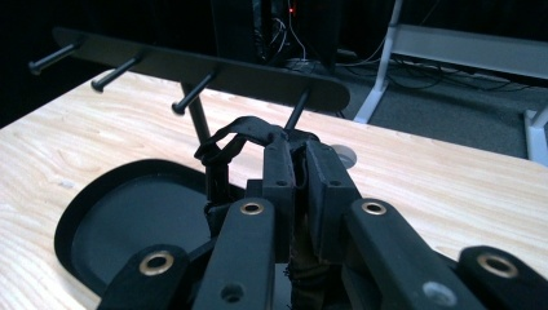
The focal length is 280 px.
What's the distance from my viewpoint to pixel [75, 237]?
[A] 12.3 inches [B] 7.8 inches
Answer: A
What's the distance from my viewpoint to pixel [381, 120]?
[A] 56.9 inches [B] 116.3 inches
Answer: A
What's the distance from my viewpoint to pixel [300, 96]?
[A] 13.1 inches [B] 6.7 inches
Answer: B
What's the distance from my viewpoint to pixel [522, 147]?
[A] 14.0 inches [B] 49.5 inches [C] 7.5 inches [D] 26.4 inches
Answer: B
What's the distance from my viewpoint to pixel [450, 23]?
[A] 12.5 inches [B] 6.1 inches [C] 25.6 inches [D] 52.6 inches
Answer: D
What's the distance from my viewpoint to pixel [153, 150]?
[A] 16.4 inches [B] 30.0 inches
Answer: A
